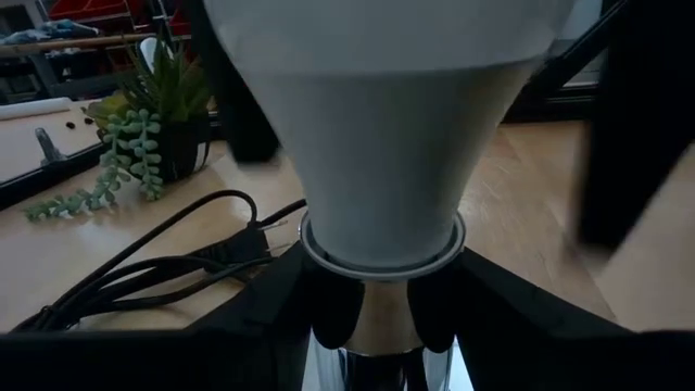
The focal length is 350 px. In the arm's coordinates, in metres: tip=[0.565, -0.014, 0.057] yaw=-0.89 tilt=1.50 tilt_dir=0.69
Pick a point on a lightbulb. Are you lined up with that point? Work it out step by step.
Lightbulb: pixel (381, 131)
Spot straight below the gripper: (391, 379)
Gap right in the picture ≈ 0.000 m
Gap up in the picture ≈ -0.037 m (measured in the arm's xy plane; from this camera angle, the point appears above the landing spot)
Picture right, in the arm's axes = (cos(yaw), sin(yaw)) = (cos(-0.89), sin(-0.89)) = (0.629, -0.777)
Picture up, in the arm's axes = (-sin(yaw), cos(yaw)) = (0.777, 0.629)
Move = gap right * picture right + gap up * picture up = 0.000 * (0.629, -0.777) + (-0.037) * (0.777, 0.629) = (-0.029, -0.023) m
New position = tip + move = (0.565, -0.014) + (-0.029, -0.023) = (0.536, -0.037) m
Distance to move = sqrt((-0.029)^2 + (-0.023)^2) = 0.037 m
Lined up (within 0.02 m)? 0.037 >= 0.02, so no
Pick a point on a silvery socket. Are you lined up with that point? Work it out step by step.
Silvery socket: pixel (382, 369)
Spot straight below the gripper: (391, 379)
Gap right in the picture ≈ -0.003 m
Gap up in the picture ≈ -0.028 m (measured in the arm's xy plane; from this camera angle, the point appears above the landing spot)
Picture right, in the arm's axes = (cos(yaw), sin(yaw)) = (cos(-0.89), sin(-0.89)) = (0.629, -0.777)
Picture up, in the arm's axes = (-sin(yaw), cos(yaw)) = (0.777, 0.629)
Move = gap right * picture right + gap up * picture up = -0.003 * (0.629, -0.777) + (-0.028) * (0.777, 0.629) = (-0.024, -0.015) m
New position = tip + move = (0.565, -0.014) + (-0.024, -0.015) = (0.541, -0.029) m
Distance to move = sqrt((-0.024)^2 + (-0.015)^2) = 0.028 m
Lined up (within 0.02 m)? 0.028 >= 0.02, so no
